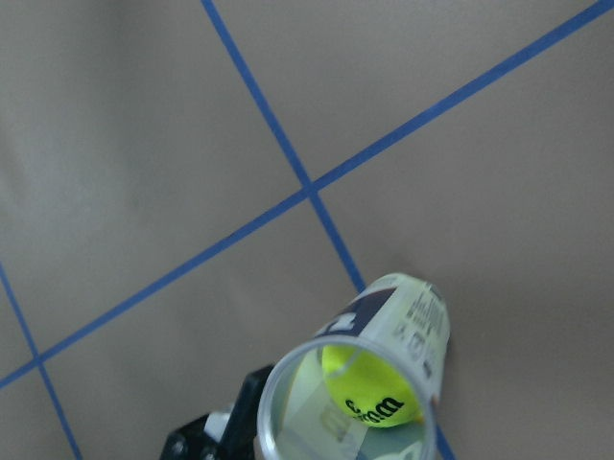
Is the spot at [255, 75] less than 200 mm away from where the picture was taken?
no

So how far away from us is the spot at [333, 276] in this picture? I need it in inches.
15.9

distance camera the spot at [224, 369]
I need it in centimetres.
44.6

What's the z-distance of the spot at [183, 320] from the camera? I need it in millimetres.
461

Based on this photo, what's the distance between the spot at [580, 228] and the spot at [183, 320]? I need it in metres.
0.371

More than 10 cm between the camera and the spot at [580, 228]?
yes

